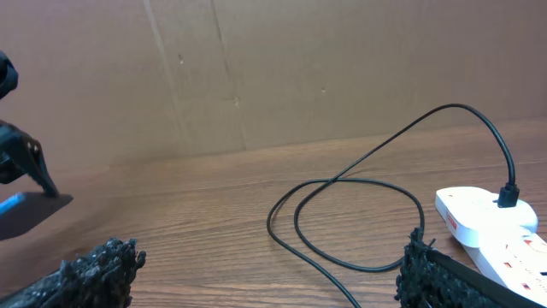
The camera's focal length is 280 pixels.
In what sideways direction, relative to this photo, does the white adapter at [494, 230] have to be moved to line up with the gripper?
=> Left.
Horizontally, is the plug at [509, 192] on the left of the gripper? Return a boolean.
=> False
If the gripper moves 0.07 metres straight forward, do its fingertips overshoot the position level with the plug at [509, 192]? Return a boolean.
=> False
